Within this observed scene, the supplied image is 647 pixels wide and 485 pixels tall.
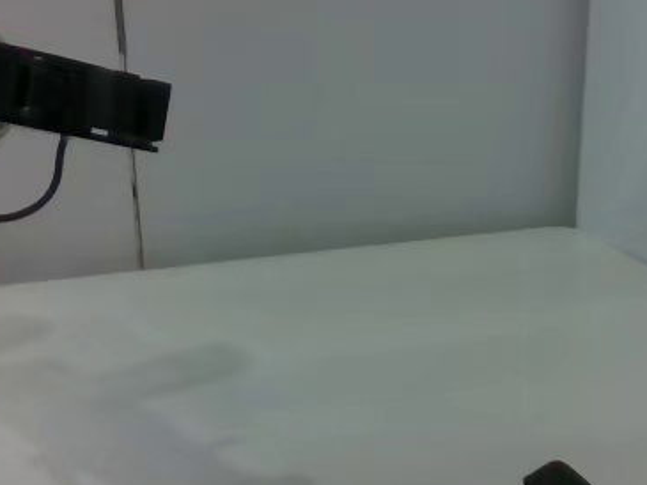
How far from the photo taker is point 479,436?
1.999ft

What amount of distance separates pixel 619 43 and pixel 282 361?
0.404 metres

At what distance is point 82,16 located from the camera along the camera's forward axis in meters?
0.809

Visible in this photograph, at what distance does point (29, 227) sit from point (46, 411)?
0.796ft

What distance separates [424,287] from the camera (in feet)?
2.747

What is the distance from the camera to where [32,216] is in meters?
0.849

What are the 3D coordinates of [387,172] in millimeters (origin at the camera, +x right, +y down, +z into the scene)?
(55, -60, 924)

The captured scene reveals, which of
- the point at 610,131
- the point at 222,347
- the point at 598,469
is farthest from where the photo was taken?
the point at 610,131

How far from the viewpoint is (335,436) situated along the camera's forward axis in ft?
2.005

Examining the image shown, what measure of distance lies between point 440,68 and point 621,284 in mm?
236

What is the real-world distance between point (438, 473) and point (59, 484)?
0.199 m

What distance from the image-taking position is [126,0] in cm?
81.5

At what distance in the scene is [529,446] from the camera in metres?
0.598

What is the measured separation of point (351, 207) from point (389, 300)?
0.451 ft

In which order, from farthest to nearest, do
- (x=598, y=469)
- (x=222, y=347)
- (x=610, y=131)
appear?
(x=610, y=131), (x=222, y=347), (x=598, y=469)

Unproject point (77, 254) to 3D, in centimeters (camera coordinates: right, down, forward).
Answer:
(-19.5, 1.0, 86.9)

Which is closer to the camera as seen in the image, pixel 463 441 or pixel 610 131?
pixel 463 441

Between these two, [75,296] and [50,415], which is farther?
[75,296]

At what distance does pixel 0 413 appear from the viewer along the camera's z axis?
0.643 meters

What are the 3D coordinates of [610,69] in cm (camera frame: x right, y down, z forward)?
(24.1, -14.5, 89.9)

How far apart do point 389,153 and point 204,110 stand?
163 millimetres

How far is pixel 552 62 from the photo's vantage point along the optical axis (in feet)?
3.069

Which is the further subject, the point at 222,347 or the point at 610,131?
the point at 610,131
